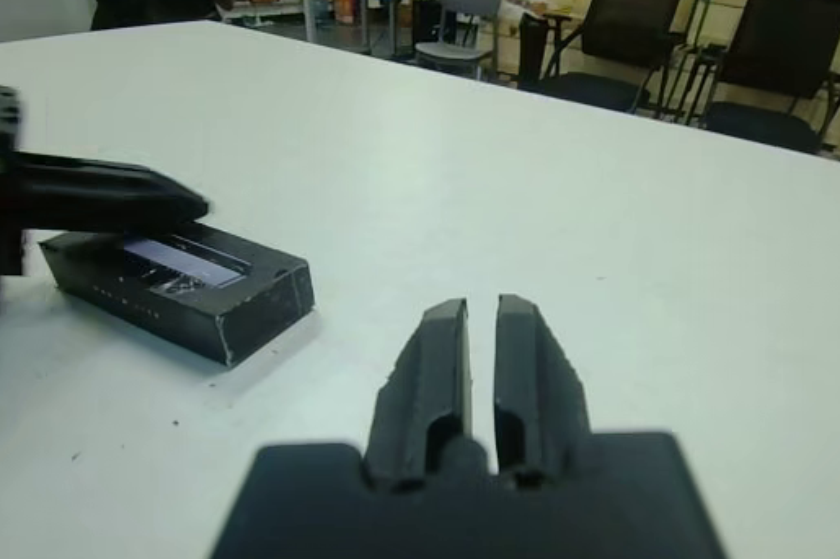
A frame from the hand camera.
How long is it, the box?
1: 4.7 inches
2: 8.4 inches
1
